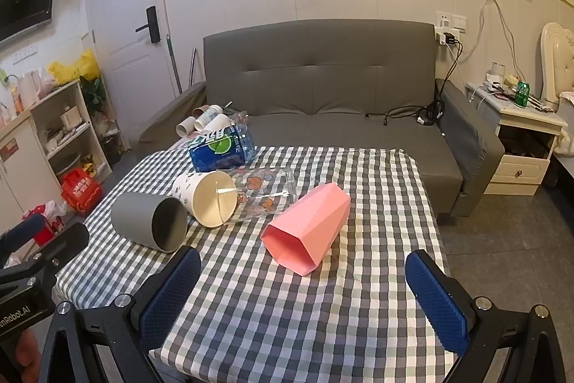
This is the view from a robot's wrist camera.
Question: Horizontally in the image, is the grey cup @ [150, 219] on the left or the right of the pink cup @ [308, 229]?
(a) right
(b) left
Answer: b

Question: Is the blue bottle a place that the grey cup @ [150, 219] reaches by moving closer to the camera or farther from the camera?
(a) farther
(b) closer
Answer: a

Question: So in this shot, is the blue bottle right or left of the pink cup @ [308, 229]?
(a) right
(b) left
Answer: b

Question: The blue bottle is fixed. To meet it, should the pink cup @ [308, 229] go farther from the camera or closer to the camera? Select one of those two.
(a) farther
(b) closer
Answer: a

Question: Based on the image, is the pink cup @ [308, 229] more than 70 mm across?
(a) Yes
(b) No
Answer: b

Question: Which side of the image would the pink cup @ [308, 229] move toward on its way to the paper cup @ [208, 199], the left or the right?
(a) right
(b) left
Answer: b

